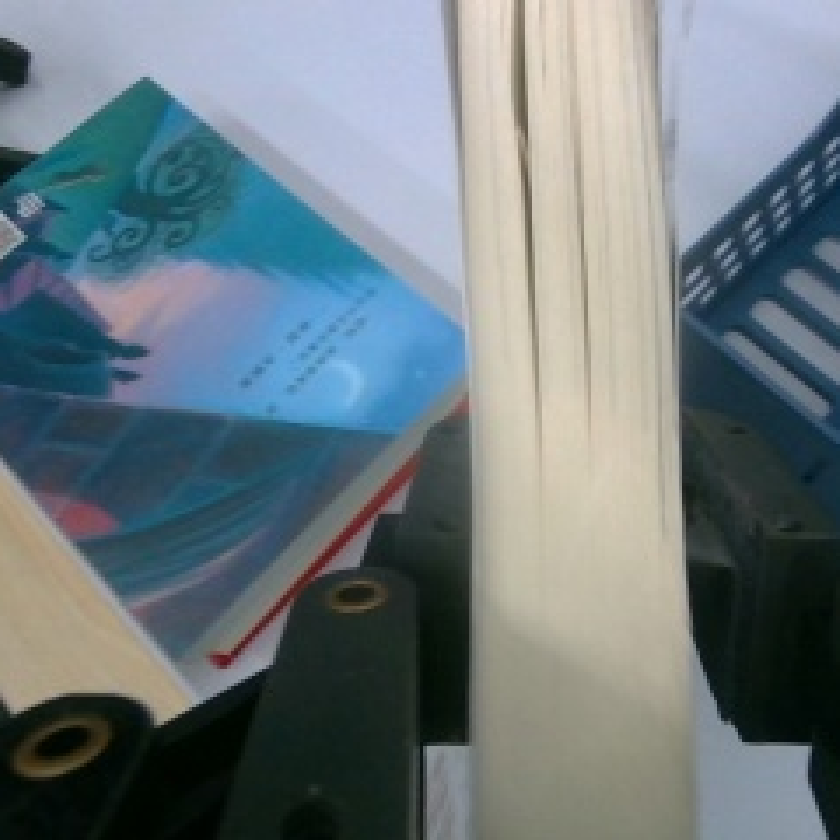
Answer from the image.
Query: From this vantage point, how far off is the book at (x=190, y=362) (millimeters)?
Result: 322
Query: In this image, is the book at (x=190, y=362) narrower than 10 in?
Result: yes
